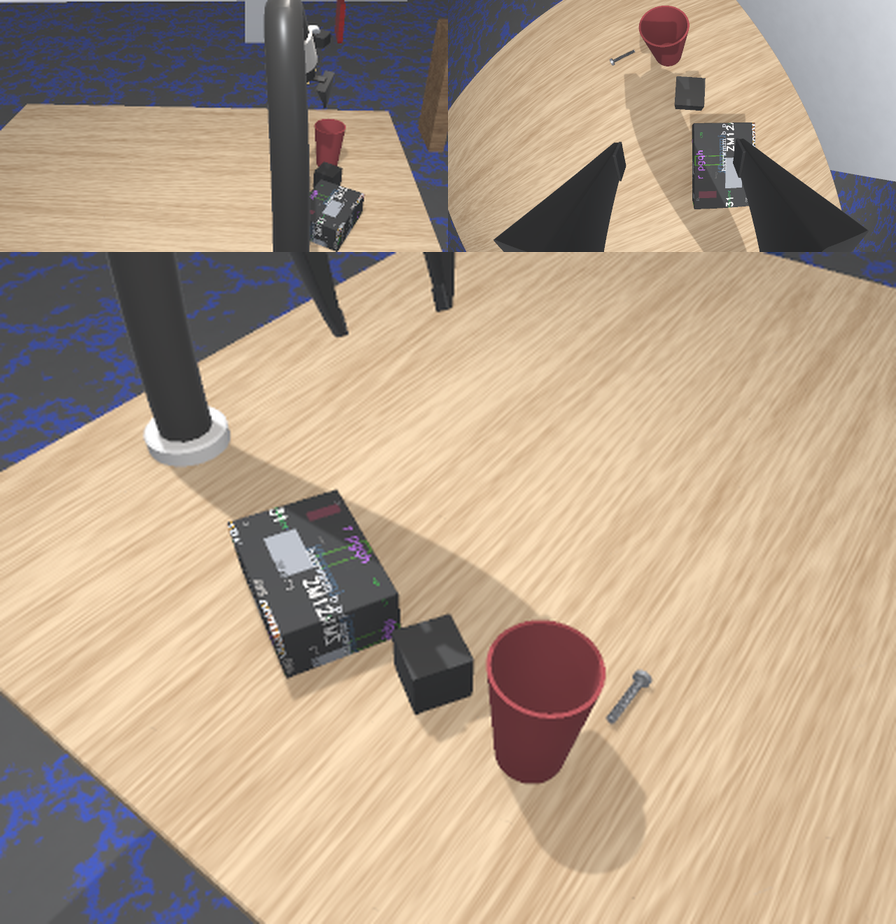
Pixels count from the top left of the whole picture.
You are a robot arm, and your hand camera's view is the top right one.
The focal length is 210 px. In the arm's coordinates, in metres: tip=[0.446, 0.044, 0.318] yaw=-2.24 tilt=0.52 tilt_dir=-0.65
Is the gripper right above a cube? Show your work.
Cube: at (690, 93)
Spot straight below the gripper: (680, 144)
Error right in the image ≈ 0.019 m
Error up in the image ≈ 0.085 m
Image right, in the arm's axes = (cos(yaw), sin(yaw)) = (cos(-2.24), sin(-2.24)) = (-0.620, -0.784)
Image up, in the arm's axes = (-sin(yaw), cos(yaw)) = (0.784, -0.620)
Move = error right × image right + error up × image up = 0.019 × (-0.620, -0.784) + 0.085 × (0.784, -0.620) = (0.055, -0.068) m
Target = tip + move = (0.446, 0.044) + (0.055, -0.068) = (0.501, -0.024) m
Distance to move = √(0.055² + (-0.068)²) = 0.087 m
Lined up (within 0.02 m)? 0.087 ≥ 0.02, so no
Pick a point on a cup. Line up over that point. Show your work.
Cup: at (665, 32)
Spot straight below the gripper: (680, 144)
Error right in the image ≈ -0.021 m
Error up in the image ≈ 0.208 m
Image right, in the arm's axes = (cos(yaw), sin(yaw)) = (cos(-2.24), sin(-2.24)) = (-0.620, -0.784)
Image up, in the arm's axes = (-sin(yaw), cos(yaw)) = (0.784, -0.620)
Move = error right × image right + error up × image up = -0.021 × (-0.620, -0.784) + 0.208 × (0.784, -0.620) = (0.176, -0.112) m
Target = tip + move = (0.446, 0.044) + (0.176, -0.112) = (0.622, -0.068) m
Distance to move = √(0.176² + (-0.112)²) = 0.209 m
Already lined up (within 0.02 m)? 0.209 ≥ 0.02, so no
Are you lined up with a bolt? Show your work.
Bolt: at (621, 57)
Spot straight below the gripper: (680, 144)
Error right in the image ≈ -0.112 m
Error up in the image ≈ 0.175 m
Image right, in the arm's axes = (cos(yaw), sin(yaw)) = (cos(-2.24), sin(-2.24)) = (-0.620, -0.784)
Image up, in the arm's axes = (-sin(yaw), cos(yaw)) = (0.784, -0.620)
Move = error right × image right + error up × image up = -0.112 × (-0.620, -0.784) + 0.175 × (0.784, -0.620) = (0.207, -0.021) m
Target = tip + move = (0.446, 0.044) + (0.207, -0.021) = (0.653, 0.023) m
Distance to move = √(0.207² + (-0.021)²) = 0.208 m
Lined up (within 0.02 m)? 0.208 ≥ 0.02, so no
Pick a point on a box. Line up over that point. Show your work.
Box: at (718, 164)
Spot straight below the gripper: (680, 144)
Error right in the image ≈ 0.062 m
Error up in the image ≈ -0.035 m
Image right, in the arm's axes = (cos(yaw), sin(yaw)) = (cos(-2.24), sin(-2.24)) = (-0.620, -0.784)
Image up, in the arm's axes = (-sin(yaw), cos(yaw)) = (0.784, -0.620)
Move = error right × image right + error up × image up = 0.062 × (-0.620, -0.784) + (-0.035) × (0.784, -0.620) = (-0.066, -0.027) m
Target = tip + move = (0.446, 0.044) + (-0.066, -0.027) = (0.380, 0.017) m
Distance to move = √((-0.066)² + (-0.027)²) = 0.071 m
Already lined up (within 0.02 m)? 0.071 ≥ 0.02, so no
